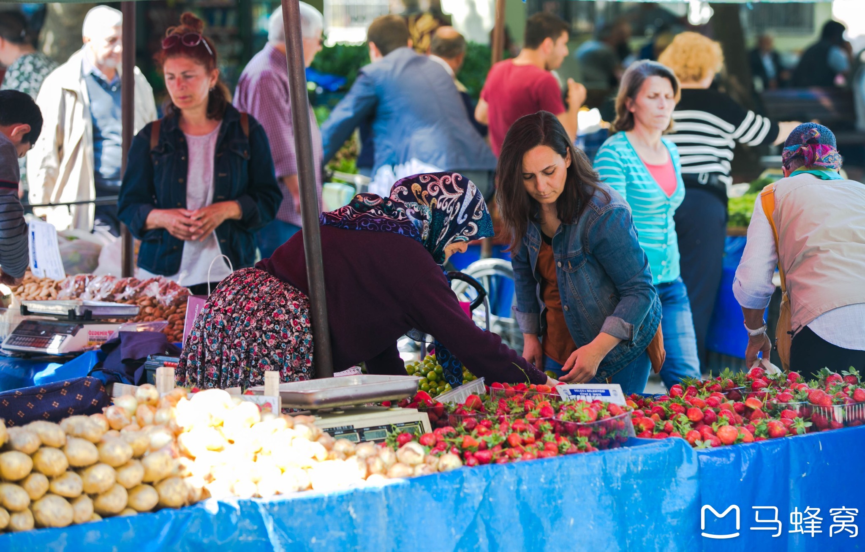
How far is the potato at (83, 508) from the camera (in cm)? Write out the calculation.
Endpoints: (82, 494), (82, 522)
Real span ≈ 5.1 cm
Span in pixels = 522 − 494 = 28 px
Focal length ≈ 2060 px
Distance = focal length × real span / span in pixels = 2060 × 5.1 / 28 = 375.2 cm
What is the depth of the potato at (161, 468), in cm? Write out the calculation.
Endpoints: (142, 466), (176, 466)
Real span ≈ 6.3 cm
Span in pixels = 176 − 142 = 34 px
Distance = focal length × real span / span in pixels = 2060 × 6.3 / 34 = 381.7 cm
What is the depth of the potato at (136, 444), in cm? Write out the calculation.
Endpoints: (120, 436), (148, 436)
Real span ≈ 5.3 cm
Span in pixels = 148 − 120 = 28 px
Distance = focal length × real span / span in pixels = 2060 × 5.3 / 28 = 389.9 cm
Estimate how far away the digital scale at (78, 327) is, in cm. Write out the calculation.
Endpoints: (20, 310), (139, 310)
Real span ≈ 33.0 cm
Span in pixels = 139 − 20 = 119 px
Distance = focal length × real span / span in pixels = 2060 × 33.0 / 119 = 571.3 cm
